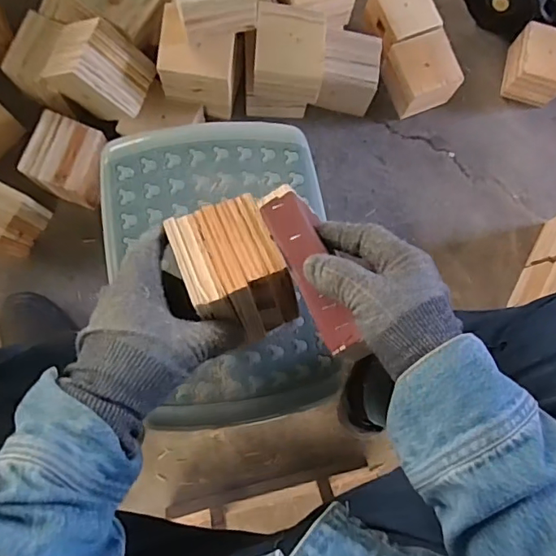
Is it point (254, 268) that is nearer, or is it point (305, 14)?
point (254, 268)

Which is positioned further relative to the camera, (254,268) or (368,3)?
(368,3)

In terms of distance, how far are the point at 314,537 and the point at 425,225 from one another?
632mm

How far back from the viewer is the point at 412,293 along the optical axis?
0.352 m

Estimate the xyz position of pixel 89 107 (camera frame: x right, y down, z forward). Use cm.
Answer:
(-26.0, -23.5, 78.3)

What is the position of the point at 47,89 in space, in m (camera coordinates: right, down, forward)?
(-0.315, -0.257, 0.783)

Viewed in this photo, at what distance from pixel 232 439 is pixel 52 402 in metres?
0.471

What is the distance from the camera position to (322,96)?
85.5 cm

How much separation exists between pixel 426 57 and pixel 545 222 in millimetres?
338

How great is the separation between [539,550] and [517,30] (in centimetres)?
85.8

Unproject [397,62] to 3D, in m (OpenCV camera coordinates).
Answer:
(0.193, -0.337, 0.825)

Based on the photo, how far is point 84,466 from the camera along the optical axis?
31.9cm

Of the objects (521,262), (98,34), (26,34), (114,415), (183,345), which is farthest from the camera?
(521,262)

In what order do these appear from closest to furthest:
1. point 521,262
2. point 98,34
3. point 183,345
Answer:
point 183,345 → point 98,34 → point 521,262

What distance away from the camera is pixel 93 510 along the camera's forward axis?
0.321m

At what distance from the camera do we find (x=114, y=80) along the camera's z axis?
28.63 inches

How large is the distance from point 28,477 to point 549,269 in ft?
2.475

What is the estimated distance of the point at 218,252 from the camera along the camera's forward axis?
0.427m

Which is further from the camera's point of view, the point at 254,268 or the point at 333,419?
the point at 333,419

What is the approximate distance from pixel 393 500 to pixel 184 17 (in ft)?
1.958

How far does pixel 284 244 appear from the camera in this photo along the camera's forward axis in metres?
0.421

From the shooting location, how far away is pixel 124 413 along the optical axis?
1.146 feet

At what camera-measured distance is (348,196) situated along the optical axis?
0.856m
